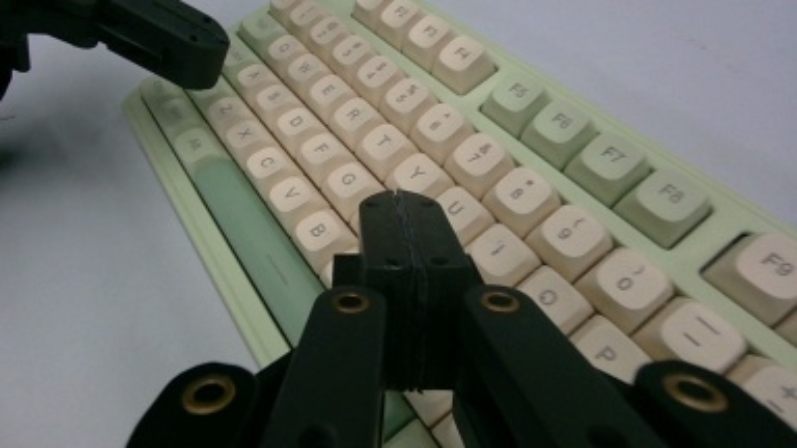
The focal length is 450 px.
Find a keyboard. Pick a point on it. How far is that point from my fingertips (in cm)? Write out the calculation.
Where the fingertips would meet: pixel (391, 225), depth: about 11.2 cm
Keyboard: pixel (561, 146), depth: about 14.3 cm
Ahead = object depth - fingertip depth = 14.3 - 11.2 = 3.1 cm
Right of the fingertips: about 5.6 cm
Down from the fingertips: about -2.3 cm
Distance = sqrt(ahead^2 + right^2 + down^2) = sqrt(3.1^2 + 5.6^2 + (-2.3)^2) = 6.8 cm
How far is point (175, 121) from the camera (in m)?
0.20
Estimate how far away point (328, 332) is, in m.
0.06
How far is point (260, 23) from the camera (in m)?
0.22
